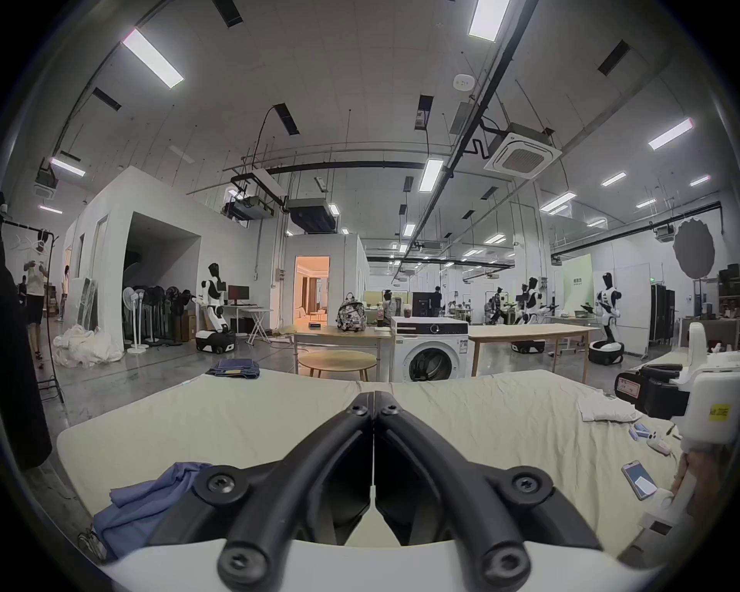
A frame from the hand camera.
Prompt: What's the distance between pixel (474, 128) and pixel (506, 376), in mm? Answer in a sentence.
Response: Taking depth into account, pixel (474, 128) and pixel (506, 376) are 3424 mm apart.

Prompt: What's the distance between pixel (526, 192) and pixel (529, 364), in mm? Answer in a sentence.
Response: Taking depth into account, pixel (526, 192) and pixel (529, 364) are 5847 mm apart.

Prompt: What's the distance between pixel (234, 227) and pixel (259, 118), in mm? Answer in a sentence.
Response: Taking depth into account, pixel (234, 227) and pixel (259, 118) are 3010 mm apart.

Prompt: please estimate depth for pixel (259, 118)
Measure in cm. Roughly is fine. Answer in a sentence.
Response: From the lens, pixel (259, 118) is about 368 cm away.

